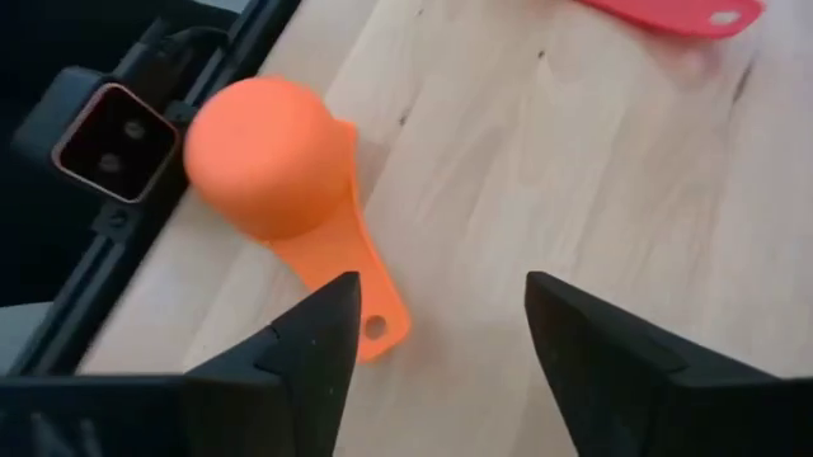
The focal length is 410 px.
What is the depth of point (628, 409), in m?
0.066
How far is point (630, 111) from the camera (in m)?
0.187
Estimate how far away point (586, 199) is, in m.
0.177
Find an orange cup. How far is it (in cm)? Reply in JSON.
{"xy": [269, 164], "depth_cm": 15.9}
